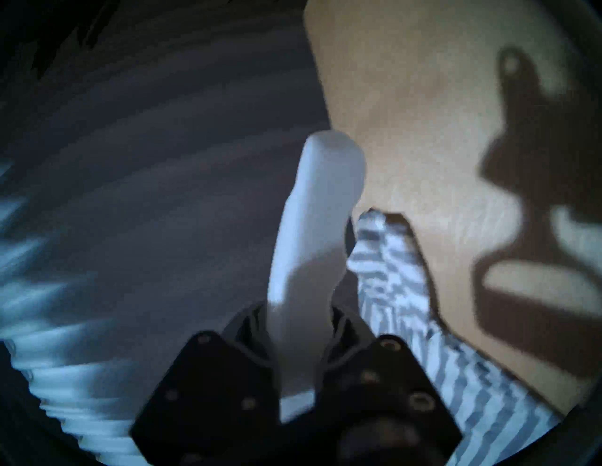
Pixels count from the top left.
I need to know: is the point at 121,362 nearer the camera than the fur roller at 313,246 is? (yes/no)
no
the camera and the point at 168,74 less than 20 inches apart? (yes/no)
no
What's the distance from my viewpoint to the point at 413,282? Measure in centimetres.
It's roughly 22.9 centimetres from the lens.
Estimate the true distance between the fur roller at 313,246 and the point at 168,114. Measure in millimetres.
934 millimetres
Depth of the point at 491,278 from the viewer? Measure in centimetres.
Estimated at 14.9 centimetres.
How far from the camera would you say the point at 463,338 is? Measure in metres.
Depth: 0.193 metres.
